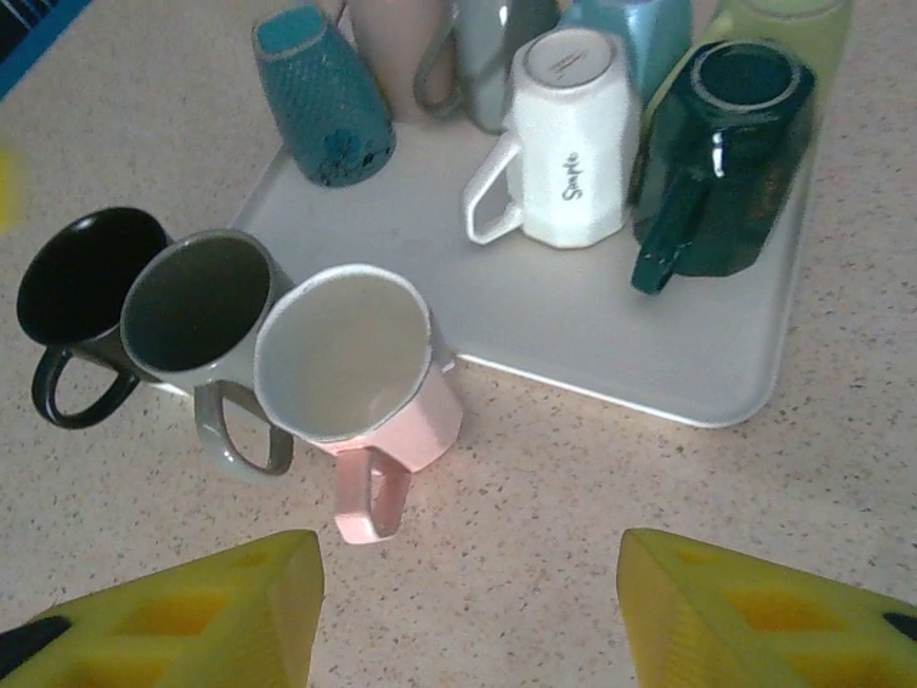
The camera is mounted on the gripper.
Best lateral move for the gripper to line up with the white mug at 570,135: right.
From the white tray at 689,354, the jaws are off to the left as seen in the photo.
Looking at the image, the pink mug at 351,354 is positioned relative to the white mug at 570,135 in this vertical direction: down.
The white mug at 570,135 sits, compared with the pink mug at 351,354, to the right in the photo.
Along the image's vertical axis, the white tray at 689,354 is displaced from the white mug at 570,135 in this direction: down.
